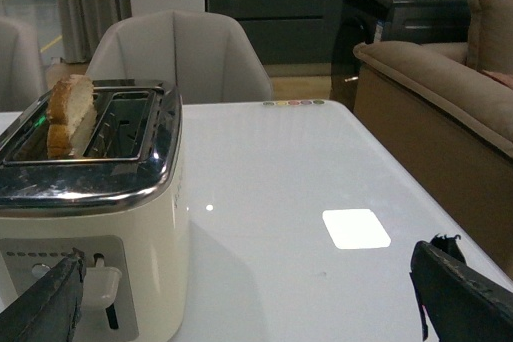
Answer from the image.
### How far are you from the toaster seen at (x=78, y=222)? Measure from the fingertips.
[A] 17.5 cm
[B] 26.4 cm
[C] 40.0 cm
[A]

